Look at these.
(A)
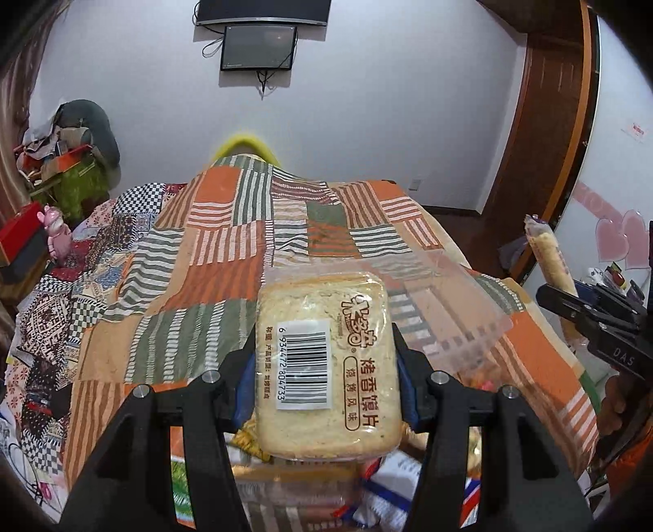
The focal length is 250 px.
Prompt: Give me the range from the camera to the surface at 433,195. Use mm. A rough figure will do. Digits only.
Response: 1974

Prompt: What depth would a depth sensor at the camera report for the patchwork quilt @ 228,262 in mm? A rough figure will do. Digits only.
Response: 490

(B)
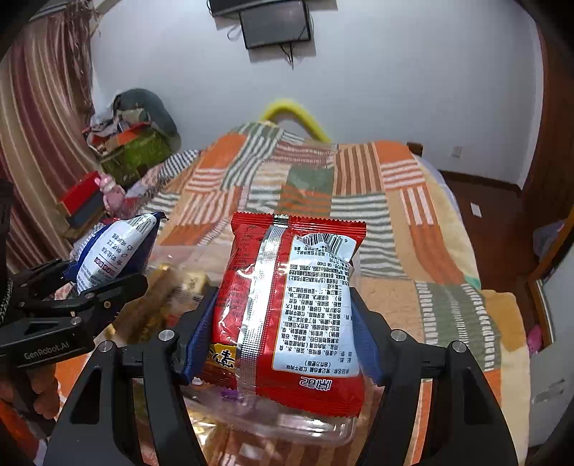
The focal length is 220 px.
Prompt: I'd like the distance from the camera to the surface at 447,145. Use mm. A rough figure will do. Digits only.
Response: 1164

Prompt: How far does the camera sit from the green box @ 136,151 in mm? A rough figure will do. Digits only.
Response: 1237

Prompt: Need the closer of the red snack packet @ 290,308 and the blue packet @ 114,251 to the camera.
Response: red snack packet

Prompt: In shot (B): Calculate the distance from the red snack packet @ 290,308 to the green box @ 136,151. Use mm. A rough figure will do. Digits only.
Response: 1661

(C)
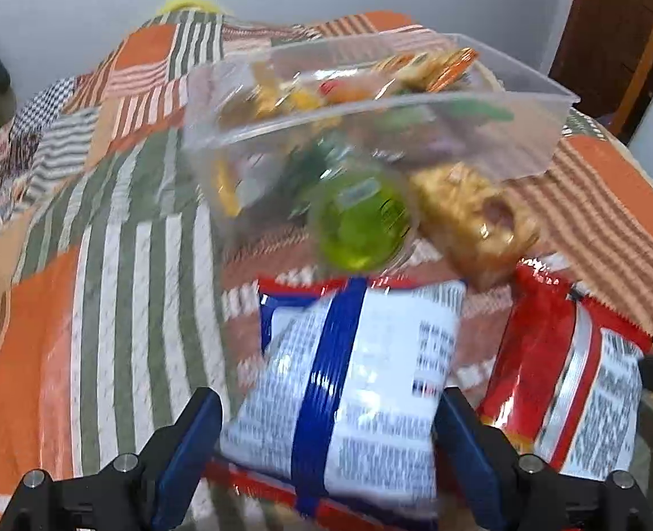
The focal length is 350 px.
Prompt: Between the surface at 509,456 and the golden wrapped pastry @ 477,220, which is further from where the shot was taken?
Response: golden wrapped pastry @ 477,220

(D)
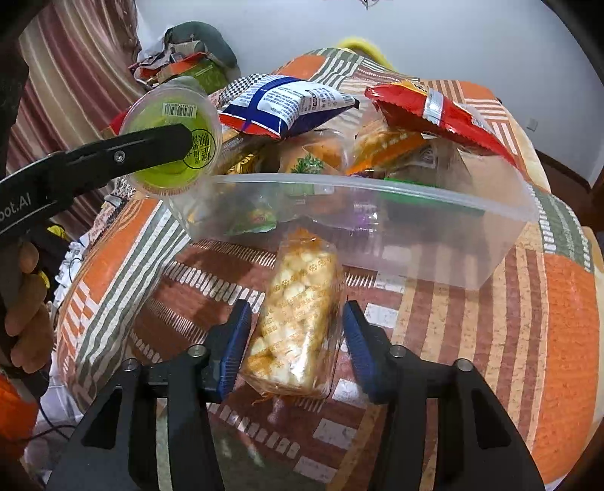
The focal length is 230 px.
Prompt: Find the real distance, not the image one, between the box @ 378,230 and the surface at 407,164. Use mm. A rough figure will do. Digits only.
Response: 51

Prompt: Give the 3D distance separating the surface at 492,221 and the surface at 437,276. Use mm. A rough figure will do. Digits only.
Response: 58

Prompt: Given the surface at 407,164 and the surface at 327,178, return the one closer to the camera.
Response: surface at 327,178

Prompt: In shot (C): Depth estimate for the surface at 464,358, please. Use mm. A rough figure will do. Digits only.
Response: 143

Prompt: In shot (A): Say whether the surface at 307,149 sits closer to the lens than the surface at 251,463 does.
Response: no

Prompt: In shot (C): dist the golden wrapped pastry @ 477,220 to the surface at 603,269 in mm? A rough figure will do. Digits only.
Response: 103

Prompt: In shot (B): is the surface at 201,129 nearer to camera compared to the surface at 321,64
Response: no

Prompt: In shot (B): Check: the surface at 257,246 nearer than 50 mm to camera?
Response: no

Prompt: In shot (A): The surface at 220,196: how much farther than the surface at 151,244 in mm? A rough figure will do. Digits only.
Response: 160

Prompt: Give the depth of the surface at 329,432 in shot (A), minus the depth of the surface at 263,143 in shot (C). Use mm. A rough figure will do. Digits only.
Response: -81

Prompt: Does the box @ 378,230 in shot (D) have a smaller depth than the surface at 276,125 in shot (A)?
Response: yes

